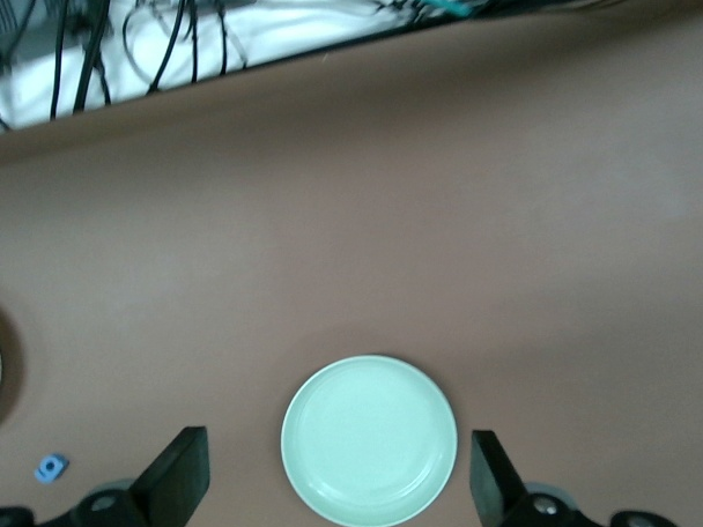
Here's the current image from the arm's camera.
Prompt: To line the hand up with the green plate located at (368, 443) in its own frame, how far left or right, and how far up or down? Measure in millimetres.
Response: 9 millimetres right / 176 millimetres down

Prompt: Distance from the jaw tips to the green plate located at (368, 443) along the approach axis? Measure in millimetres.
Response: 342 millimetres

